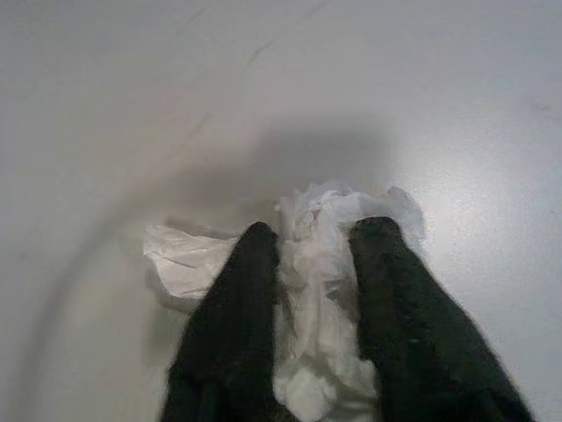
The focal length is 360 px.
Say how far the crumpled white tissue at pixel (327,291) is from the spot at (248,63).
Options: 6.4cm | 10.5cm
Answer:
10.5cm
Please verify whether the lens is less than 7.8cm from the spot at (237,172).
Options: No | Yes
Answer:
No
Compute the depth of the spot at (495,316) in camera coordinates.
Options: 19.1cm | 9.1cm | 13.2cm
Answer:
9.1cm
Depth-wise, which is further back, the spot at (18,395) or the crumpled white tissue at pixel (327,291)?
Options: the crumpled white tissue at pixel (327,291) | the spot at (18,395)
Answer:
the spot at (18,395)
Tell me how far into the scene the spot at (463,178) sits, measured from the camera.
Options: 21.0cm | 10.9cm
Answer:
10.9cm
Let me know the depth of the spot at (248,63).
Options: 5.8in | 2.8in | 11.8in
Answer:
5.8in
